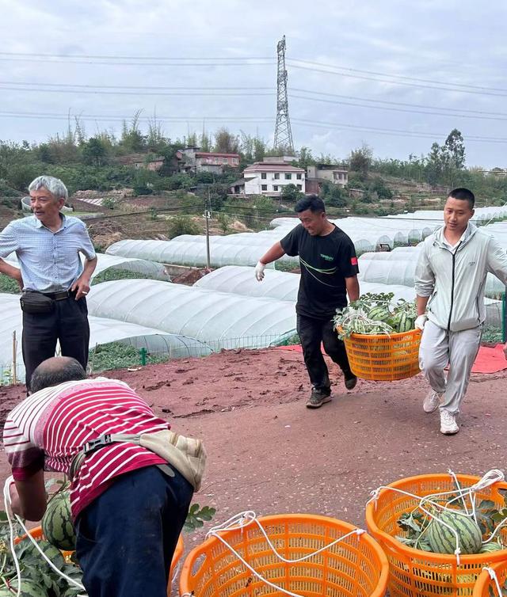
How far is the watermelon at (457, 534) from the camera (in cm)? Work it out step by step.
Opposite edges: (425, 531), (481, 532)
Real size ≈ 22.2 cm
Size in pixels = √((481 - 425)² + (532 - 531)²) = 56 px
Focal length ≈ 610 px
Depth = focal length · real size / size in pixels = 610 · 22.2 / 56 = 241.8 cm
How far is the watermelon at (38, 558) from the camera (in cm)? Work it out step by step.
Opposite edges: (21, 555), (65, 561)
Real size ≈ 17.4 cm
Size in pixels = √((65 - 21)² + (561 - 555)²) = 44 px
Depth = focal length · real size / size in pixels = 610 · 17.4 / 44 = 241.2 cm
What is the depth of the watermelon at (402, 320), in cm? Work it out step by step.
Opposite edges: (393, 320), (414, 320)
Real size ≈ 16.8 cm
Size in pixels = 414 - 393 = 21 px
Depth = focal length · real size / size in pixels = 610 · 16.8 / 21 = 488.0 cm
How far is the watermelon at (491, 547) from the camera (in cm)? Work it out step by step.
Opposite edges: (481, 548), (506, 546)
Real size ≈ 10.6 cm
Size in pixels = √((506 - 481)² + (548 - 546)²) = 25 px
Depth = focal length · real size / size in pixels = 610 · 10.6 / 25 = 258.6 cm
